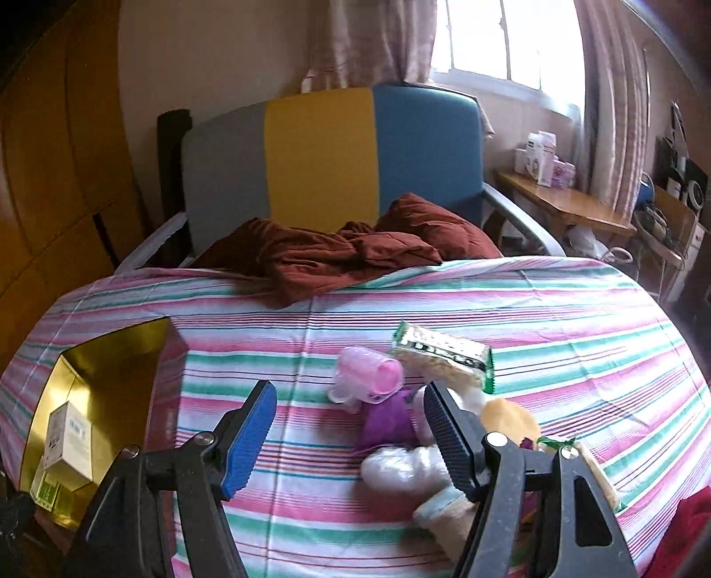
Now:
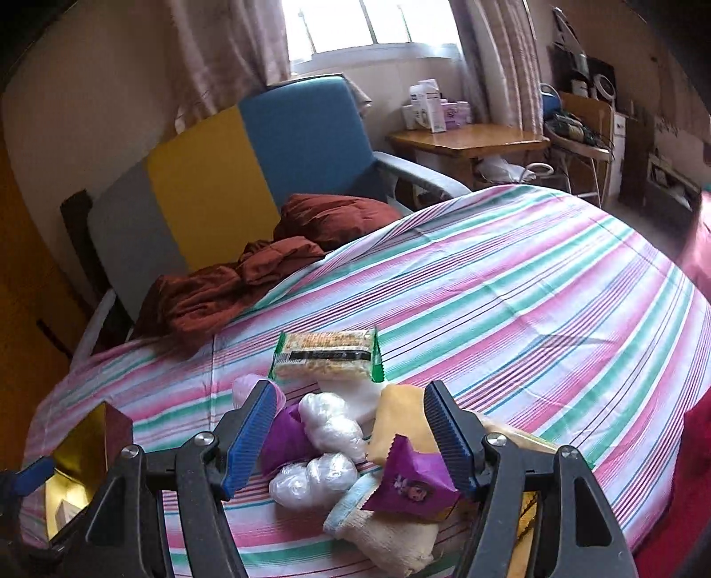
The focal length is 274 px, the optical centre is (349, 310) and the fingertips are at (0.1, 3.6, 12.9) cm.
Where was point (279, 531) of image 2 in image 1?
[353, 511]
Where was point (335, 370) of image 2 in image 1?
[454, 370]
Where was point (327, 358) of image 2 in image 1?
[448, 357]
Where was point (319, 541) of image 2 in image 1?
[393, 528]
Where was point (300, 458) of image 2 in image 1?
[400, 443]
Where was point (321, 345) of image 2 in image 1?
[442, 344]
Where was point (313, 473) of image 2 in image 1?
[423, 459]
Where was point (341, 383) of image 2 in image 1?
[452, 383]
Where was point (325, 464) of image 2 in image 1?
[436, 454]
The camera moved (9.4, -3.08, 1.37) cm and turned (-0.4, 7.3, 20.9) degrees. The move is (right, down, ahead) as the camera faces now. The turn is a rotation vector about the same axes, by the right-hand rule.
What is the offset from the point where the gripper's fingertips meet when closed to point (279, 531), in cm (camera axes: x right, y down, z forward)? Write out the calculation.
In image 1: (353, 511)
Lens distortion: too large to triangulate
Estimated depth ≈ 16.5 cm
Right of the camera ≈ -5.8 cm
Down from the camera ≈ 18.2 cm
From the fingertips = (right, down, depth) - fingertips = (-5.8, 18.2, 16.5) - (0.1, 3.6, 12.9) = (-5.9, 14.6, 3.6) cm
Between the fingers? no
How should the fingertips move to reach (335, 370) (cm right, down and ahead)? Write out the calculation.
In image 1: (454, 370)
Lens distortion: too large to triangulate
Estimated depth ≈ 23.7 cm
Right of the camera = (x - centre x) · depth / focal length = (335 - 349) · 23.7 / 274 = -1.2 cm
Down from the camera = (y - centre y) · depth / focal length = (370 - 310) · 23.7 / 274 = 5.2 cm
From the fingertips = (right, down, depth) - fingertips = (-1.2, 5.2, 23.7) - (0.1, 3.6, 12.9) = (-1.3, 1.6, 10.8) cm
Between the fingers? no
